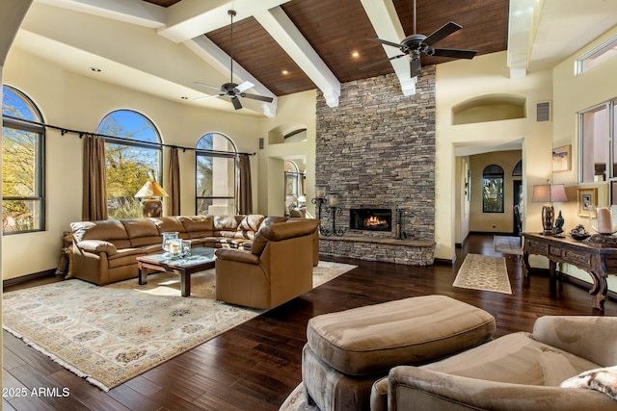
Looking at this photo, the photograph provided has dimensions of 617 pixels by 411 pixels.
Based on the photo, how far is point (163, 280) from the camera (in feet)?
16.1

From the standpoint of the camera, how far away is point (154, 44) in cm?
588

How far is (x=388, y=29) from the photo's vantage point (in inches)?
196

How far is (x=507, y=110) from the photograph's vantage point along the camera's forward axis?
6539mm

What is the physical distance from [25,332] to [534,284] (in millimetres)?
6615

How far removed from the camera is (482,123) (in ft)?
19.8

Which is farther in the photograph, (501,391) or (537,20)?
(537,20)

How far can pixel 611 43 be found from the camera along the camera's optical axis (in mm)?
4164

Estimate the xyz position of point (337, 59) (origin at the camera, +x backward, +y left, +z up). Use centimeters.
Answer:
(-665, -65, 324)

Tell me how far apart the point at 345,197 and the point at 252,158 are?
10.6ft

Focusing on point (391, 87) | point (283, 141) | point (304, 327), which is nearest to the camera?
point (304, 327)

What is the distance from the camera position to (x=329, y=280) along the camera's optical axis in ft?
16.4

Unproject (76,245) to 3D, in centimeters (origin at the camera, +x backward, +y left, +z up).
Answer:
(-489, 377, -66)

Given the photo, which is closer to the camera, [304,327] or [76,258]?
[304,327]

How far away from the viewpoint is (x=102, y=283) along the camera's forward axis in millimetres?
4527

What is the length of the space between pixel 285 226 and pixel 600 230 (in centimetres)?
395

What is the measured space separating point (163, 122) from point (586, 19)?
773cm

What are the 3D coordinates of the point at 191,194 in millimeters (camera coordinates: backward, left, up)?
(-7797, 3039, 275)

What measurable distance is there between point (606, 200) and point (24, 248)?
8896 mm

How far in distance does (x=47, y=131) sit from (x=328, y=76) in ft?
18.2

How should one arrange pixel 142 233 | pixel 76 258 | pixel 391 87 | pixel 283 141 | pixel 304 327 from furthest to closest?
pixel 283 141
pixel 391 87
pixel 142 233
pixel 76 258
pixel 304 327

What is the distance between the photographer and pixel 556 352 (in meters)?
1.58

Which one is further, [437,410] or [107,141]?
[107,141]
